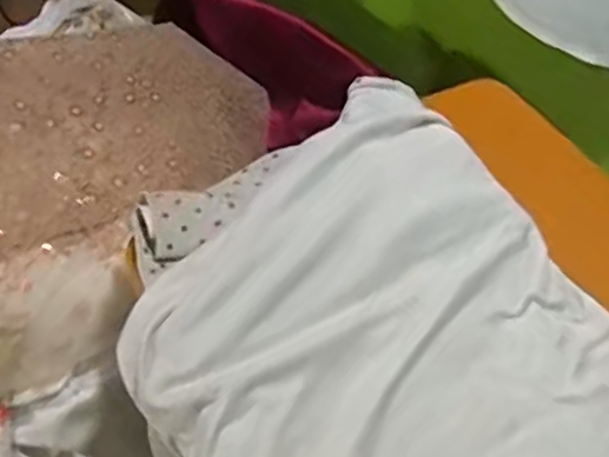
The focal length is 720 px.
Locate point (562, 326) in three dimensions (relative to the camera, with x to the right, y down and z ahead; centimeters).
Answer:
(22.0, 8.9, 67.3)

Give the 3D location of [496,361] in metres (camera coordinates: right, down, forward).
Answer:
(0.159, 0.116, 0.646)

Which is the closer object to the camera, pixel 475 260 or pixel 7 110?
pixel 475 260

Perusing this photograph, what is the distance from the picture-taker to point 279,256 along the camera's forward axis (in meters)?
0.628

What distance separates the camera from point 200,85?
1.035m

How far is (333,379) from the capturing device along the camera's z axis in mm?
597

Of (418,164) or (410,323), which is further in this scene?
(418,164)

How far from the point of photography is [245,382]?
1.895 feet

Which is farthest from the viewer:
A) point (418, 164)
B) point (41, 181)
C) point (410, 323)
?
point (41, 181)

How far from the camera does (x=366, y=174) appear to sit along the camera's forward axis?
69.3 cm

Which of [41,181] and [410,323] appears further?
[41,181]

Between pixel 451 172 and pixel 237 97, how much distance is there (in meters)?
0.547

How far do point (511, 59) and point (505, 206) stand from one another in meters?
0.662

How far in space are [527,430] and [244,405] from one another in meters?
0.232

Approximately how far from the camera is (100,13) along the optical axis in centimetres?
105.5

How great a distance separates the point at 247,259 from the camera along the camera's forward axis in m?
0.617

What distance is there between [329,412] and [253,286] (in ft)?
0.396

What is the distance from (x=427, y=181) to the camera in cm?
70.4

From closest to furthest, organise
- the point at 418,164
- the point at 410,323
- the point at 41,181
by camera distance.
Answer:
the point at 410,323, the point at 418,164, the point at 41,181

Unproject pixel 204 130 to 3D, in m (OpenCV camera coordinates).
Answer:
(-0.138, -0.129, 0.952)

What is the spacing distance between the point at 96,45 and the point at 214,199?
398 mm

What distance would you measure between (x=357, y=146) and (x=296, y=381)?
24.1cm

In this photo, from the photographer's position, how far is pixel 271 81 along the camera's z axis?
1334 mm
